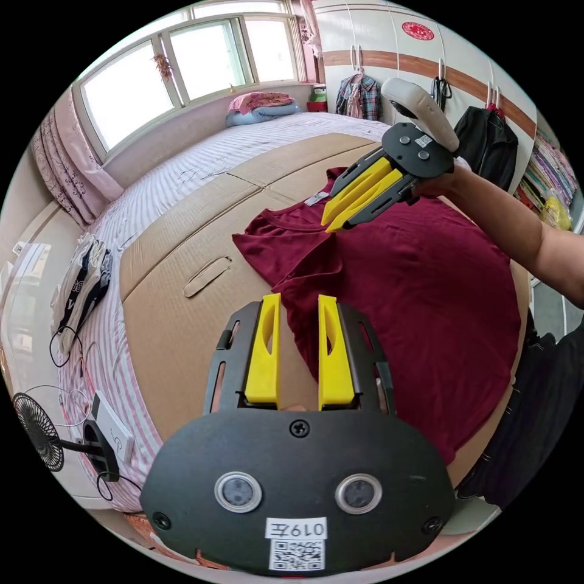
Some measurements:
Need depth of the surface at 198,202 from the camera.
65.6 cm
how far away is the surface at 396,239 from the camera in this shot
40.1 cm
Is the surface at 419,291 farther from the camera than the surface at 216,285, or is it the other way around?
The surface at 216,285
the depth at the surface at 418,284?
33.9 cm
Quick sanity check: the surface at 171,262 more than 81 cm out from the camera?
Nope
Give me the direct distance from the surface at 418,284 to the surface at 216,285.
50.6 cm
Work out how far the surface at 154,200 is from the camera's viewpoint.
89.6 cm
